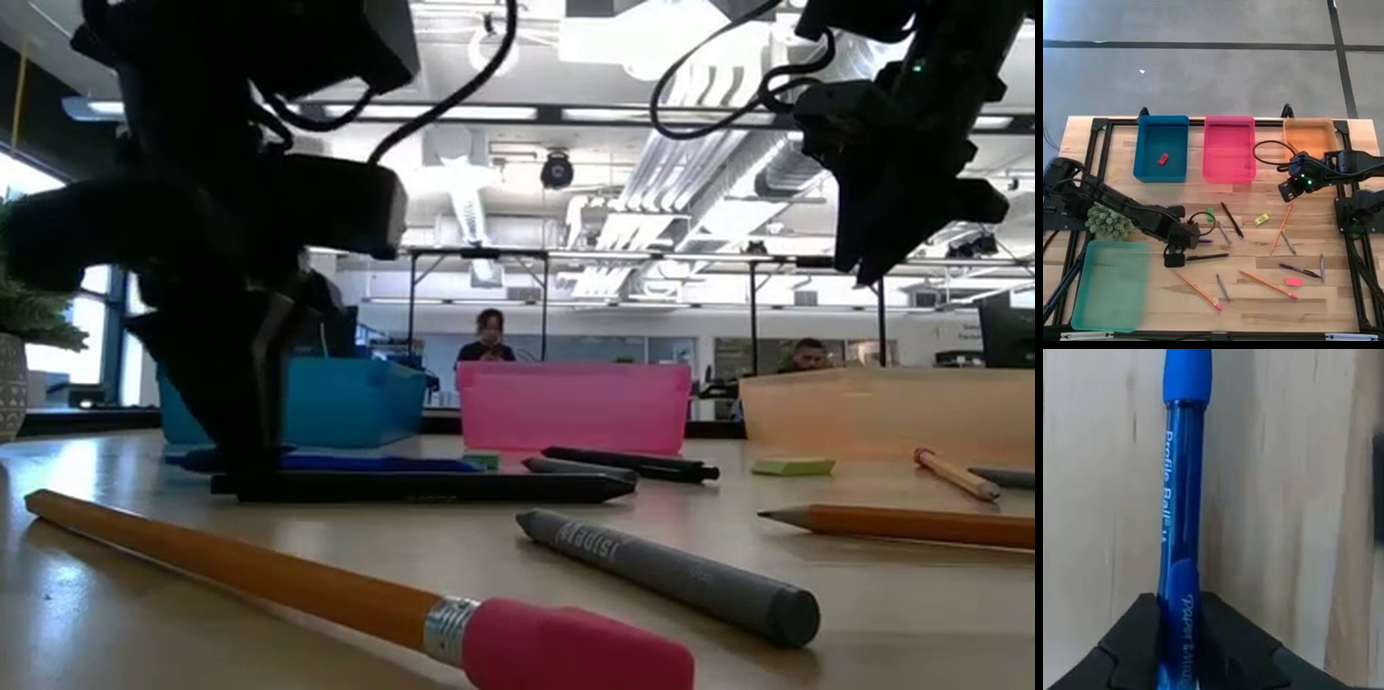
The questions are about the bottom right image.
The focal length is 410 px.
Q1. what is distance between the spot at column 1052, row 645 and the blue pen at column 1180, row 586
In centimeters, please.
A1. 4.5 cm.

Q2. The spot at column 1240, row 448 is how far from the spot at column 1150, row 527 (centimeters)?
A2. 3.2 cm.

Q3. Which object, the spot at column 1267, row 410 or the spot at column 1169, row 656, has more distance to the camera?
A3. The spot at column 1267, row 410.

